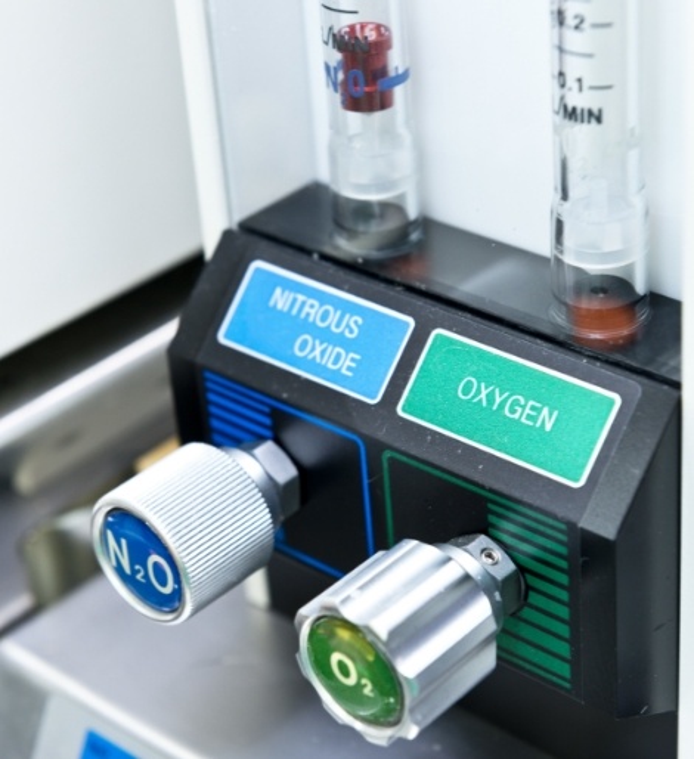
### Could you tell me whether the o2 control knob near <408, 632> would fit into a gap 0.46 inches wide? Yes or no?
no

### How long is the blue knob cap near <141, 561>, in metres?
0.022 metres

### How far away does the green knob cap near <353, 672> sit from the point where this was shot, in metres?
0.428 metres

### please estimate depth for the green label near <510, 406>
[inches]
17.2 inches

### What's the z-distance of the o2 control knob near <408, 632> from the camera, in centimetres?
41.8 centimetres

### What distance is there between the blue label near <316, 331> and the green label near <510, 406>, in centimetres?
4.5 centimetres

